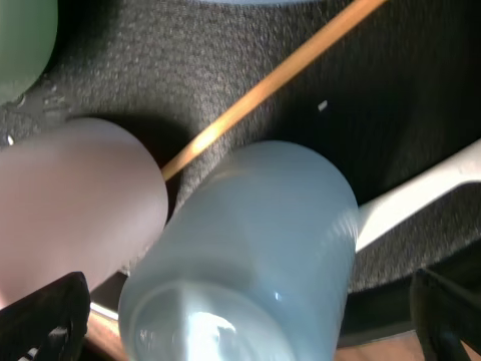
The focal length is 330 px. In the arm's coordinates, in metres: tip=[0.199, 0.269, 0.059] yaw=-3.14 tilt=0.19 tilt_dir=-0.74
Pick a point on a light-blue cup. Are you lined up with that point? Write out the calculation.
Light-blue cup: pixel (250, 252)
Where the gripper would land: (245, 298)
Error right in the picture ≈ 0.002 m
Error up in the picture ≈ 0.016 m
Picture right, in the arm's axes = (cos(yaw), sin(yaw)) = (cos(-3.14), sin(-3.14)) = (-1.000, -0.002)
Picture up, in the arm's axes = (-sin(yaw), cos(yaw)) = (0.002, -1.000)
Move = error right × picture right + error up × picture up = 0.002 × (-1.000, -0.002) + 0.016 × (0.002, -1.000) = (-0.002, -0.016) m
Goal = tip + move = (0.199, 0.269) + (-0.002, -0.016) = (0.197, 0.253) m
Distance to move = √((-0.002)² + (-0.016)²) = 0.016 m
Lined up (within 0.02 m)? 0.016 < 0.02, so yes
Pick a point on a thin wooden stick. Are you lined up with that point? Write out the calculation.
Thin wooden stick: pixel (270, 84)
Where the gripper would land: (245, 298)
Error right in the picture ≈ 0.000 m
Error up in the picture ≈ 0.059 m
Picture right, in the arm's axes = (cos(yaw), sin(yaw)) = (cos(-3.14), sin(-3.14)) = (-1.000, -0.002)
Picture up, in the arm's axes = (-sin(yaw), cos(yaw)) = (0.002, -1.000)
Move = error right × picture right + error up × picture up = 0.000 × (-1.000, -0.002) + 0.059 × (0.002, -1.000) = (0.000, -0.059) m
Goal = tip + move = (0.199, 0.269) + (0.000, -0.059) = (0.199, 0.210) m
Distance to move = √(0.000² + (-0.059)²) = 0.059 m
Lined up (within 0.02 m)? 0.059 ≥ 0.02, so no
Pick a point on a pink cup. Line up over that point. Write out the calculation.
Pink cup: pixel (40, 221)
Where the gripper would land: (245, 298)
Error right in the picture ≈ -0.067 m
Error up in the picture ≈ 0.017 m
Picture right, in the arm's axes = (cos(yaw), sin(yaw)) = (cos(-3.14), sin(-3.14)) = (-1.000, -0.002)
Picture up, in the arm's axes = (-sin(yaw), cos(yaw)) = (0.002, -1.000)
Move = error right × picture right + error up × picture up = -0.067 × (-1.000, -0.002) + 0.017 × (0.002, -1.000) = (0.067, -0.017) m
Goal = tip + move = (0.199, 0.269) + (0.067, -0.017) = (0.266, 0.252) m
Distance to move = √(0.067² + (-0.017)²) = 0.069 m
Lined up before the move (within 0.02 m)? 0.069 ≥ 0.02, so no
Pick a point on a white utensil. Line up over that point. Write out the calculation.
White utensil: pixel (470, 170)
Where the gripper would land: (245, 298)
Error right in the picture ≈ 0.086 m
Error up in the picture ≈ 0.026 m
Picture right, in the arm's axes = (cos(yaw), sin(yaw)) = (cos(-3.14), sin(-3.14)) = (-1.000, -0.002)
Picture up, in the arm's axes = (-sin(yaw), cos(yaw)) = (0.002, -1.000)
Move = error right × picture right + error up × picture up = 0.086 × (-1.000, -0.002) + 0.026 × (0.002, -1.000) = (-0.086, -0.026) m
Goal = tip + move = (0.199, 0.269) + (-0.086, -0.026) = (0.113, 0.243) m
Distance to move = √((-0.086)² + (-0.026)²) = 0.090 m
Lined up before the move (within 0.02 m)? 0.090 ≥ 0.02, so no
